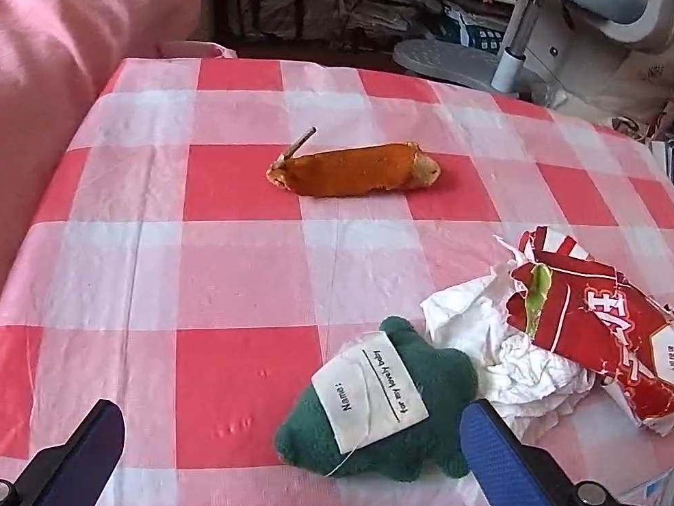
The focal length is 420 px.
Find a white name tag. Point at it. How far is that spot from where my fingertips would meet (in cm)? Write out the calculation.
Where the fingertips would meet: pixel (288, 396), depth ≈ 13.1 cm
White name tag: pixel (369, 398), depth ≈ 12.7 cm
Ahead = object depth - fingertip depth = 12.7 - 13.1 = -0.4 cm
Right of the fingertips ≈ 2.5 cm
Down from the fingertips ≈ 0.0 cm
Total distance = sqrt(ahead^2 + right^2 + down^2) = sqrt((-0.4)^2 + 2.5^2 + 0.0^2) = 2.5 cm
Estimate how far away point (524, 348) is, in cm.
14.1
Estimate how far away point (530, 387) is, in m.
0.14
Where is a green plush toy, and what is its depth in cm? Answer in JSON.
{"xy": [442, 374], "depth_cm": 13.2}
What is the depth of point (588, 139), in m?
0.28
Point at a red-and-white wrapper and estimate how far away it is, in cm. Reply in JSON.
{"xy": [598, 321], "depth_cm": 13.4}
